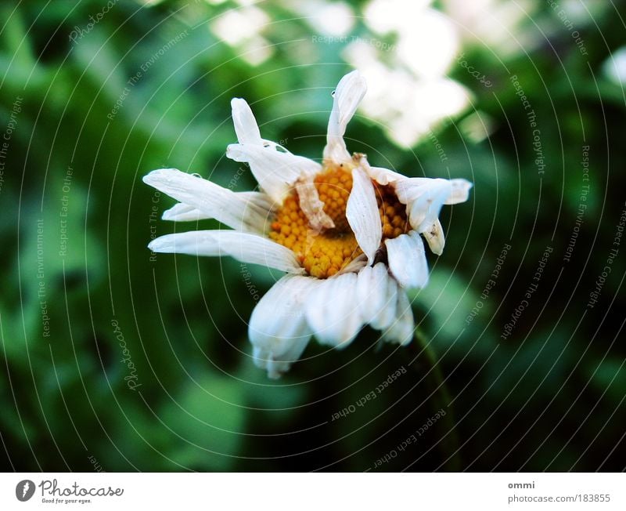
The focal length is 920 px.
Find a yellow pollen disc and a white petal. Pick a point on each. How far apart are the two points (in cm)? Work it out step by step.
Yellow pollen disc: at (338, 237), depth ≈ 12.6 cm
White petal: at (229, 248), depth ≈ 12.1 cm
Offset in the image plane ≈ 1.5 cm
Depth offset = 12.6 - 12.1 = 0.5 cm
Total distance = √(offset in the image plane² + depth offset²) = √(1.5² + 0.5²) = 1.6 cm
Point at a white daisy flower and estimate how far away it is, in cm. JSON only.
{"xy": [317, 233], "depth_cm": 12.6}
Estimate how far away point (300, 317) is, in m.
0.117
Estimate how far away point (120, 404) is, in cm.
14.0
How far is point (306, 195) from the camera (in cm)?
12.8
